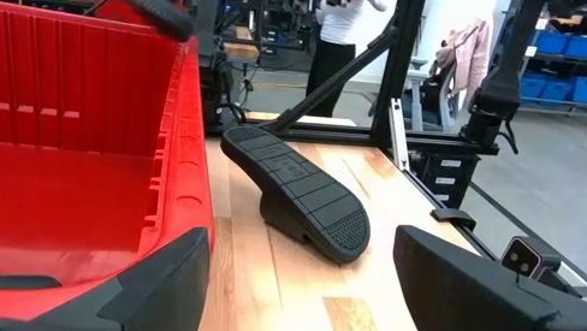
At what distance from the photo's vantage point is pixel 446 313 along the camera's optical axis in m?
0.08

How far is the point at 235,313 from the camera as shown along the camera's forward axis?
1.192 feet

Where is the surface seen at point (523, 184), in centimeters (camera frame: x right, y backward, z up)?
(193.2, -337.9, -16.5)

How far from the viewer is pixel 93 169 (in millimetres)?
555

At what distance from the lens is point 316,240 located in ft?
1.47

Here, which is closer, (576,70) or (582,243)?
(582,243)

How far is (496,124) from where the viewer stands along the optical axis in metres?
0.90

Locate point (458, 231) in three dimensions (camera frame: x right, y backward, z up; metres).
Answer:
(0.240, -0.580, -0.097)

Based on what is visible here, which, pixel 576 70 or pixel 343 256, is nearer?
pixel 343 256

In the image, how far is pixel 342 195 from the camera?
1.666 ft

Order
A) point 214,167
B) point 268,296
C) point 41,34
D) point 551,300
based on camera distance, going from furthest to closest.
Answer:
point 214,167 → point 41,34 → point 268,296 → point 551,300

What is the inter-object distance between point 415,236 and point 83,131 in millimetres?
608

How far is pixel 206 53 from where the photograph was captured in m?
0.69

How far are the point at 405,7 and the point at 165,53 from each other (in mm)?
449

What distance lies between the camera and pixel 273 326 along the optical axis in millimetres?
357

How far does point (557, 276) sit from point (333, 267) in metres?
0.24

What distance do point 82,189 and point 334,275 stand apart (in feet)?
1.14

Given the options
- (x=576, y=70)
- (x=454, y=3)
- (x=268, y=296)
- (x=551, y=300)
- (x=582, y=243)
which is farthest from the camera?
(x=576, y=70)

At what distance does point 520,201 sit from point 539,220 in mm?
273

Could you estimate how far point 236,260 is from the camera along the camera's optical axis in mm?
436

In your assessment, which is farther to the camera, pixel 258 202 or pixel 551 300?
pixel 258 202

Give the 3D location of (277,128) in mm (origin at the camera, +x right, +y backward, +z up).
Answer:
(-35, -812, 77)

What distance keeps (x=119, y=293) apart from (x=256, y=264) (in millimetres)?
384
